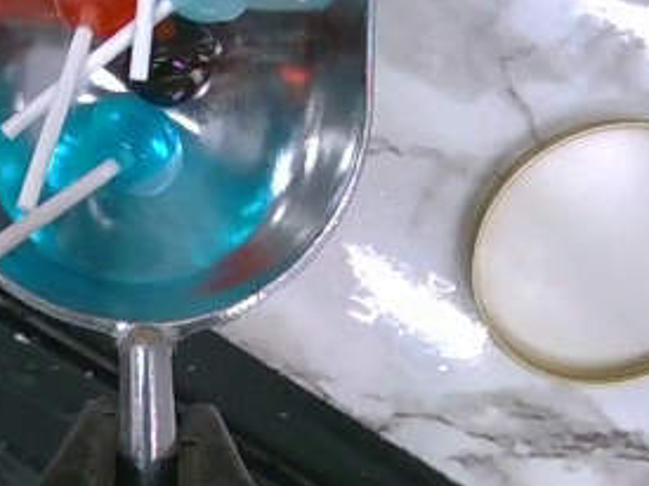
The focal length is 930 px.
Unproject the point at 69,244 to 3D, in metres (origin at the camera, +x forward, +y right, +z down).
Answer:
(0.115, -0.032, 0.000)

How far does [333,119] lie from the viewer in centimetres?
11.9

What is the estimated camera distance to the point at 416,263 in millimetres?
304

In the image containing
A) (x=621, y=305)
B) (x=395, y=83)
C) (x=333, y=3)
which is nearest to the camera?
(x=333, y=3)

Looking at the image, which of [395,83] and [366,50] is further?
[395,83]

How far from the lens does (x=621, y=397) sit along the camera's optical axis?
12.78 inches

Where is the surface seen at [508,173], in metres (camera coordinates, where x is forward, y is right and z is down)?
(0.294, 0.055, -0.021)

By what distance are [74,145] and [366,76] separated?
38 mm

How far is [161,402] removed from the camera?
0.116 metres

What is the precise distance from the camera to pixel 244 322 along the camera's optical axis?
0.306 m

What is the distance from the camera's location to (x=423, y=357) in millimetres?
315

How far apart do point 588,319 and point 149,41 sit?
23.3cm

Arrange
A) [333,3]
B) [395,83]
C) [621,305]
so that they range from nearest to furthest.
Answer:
[333,3] → [395,83] → [621,305]

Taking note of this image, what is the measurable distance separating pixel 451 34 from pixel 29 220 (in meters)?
0.193

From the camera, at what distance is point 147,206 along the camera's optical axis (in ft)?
0.381

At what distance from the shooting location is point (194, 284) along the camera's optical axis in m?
0.116

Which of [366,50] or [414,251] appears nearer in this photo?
[366,50]

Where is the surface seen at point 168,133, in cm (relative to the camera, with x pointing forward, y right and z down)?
(11.6, -2.0, -1.4)

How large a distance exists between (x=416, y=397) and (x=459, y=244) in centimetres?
5.6

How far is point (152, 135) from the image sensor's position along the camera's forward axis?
0.115m

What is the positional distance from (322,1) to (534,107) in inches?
7.27

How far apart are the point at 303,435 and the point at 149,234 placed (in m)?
0.222

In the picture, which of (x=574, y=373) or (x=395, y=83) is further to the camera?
(x=574, y=373)
